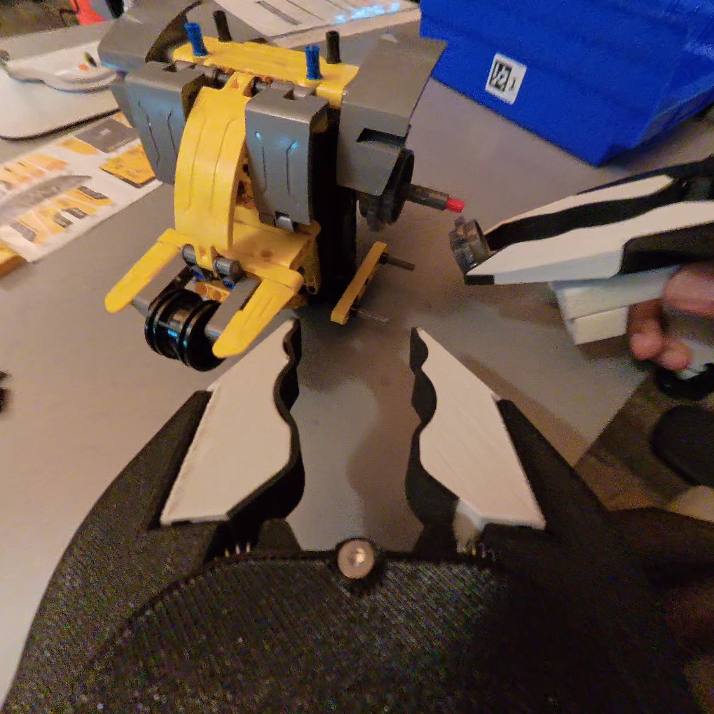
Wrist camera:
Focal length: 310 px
camera distance the counter @ column 69, row 351 minus the red-tipped axle @ column 438, row 199 (centimetres)	5.8
the yellow-and-grey brick model @ column 247, row 181 camera distance (centimetres)	12.2
the surface at column 182, row 87 distance from lens (centimetres)	10.8
estimated depth of the surface at column 400, row 137 (centimetres)	10.9
